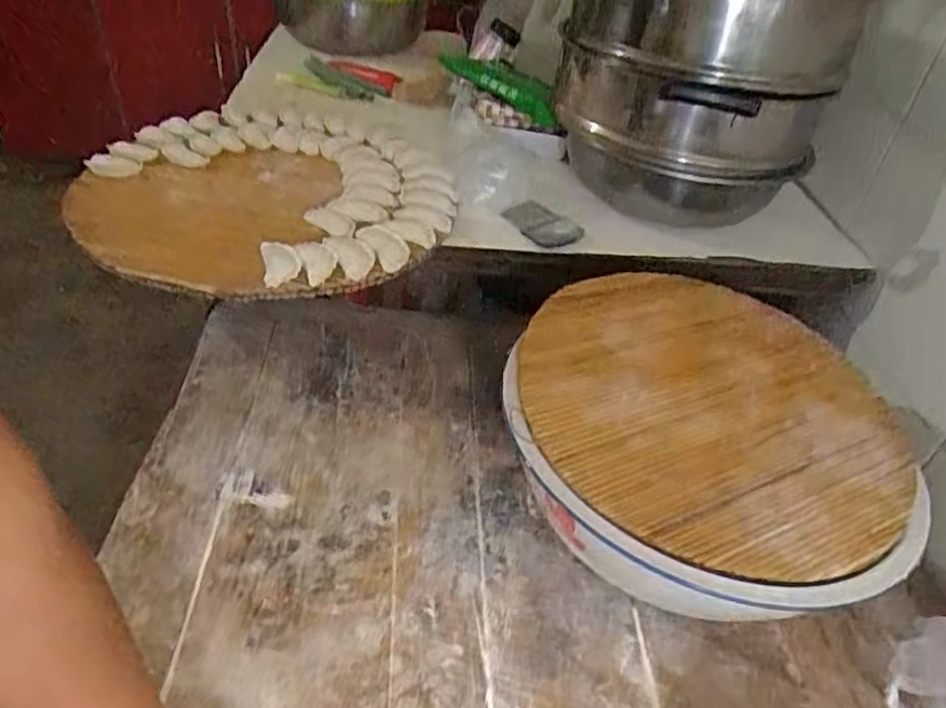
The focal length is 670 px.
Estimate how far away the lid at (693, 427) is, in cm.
62.4
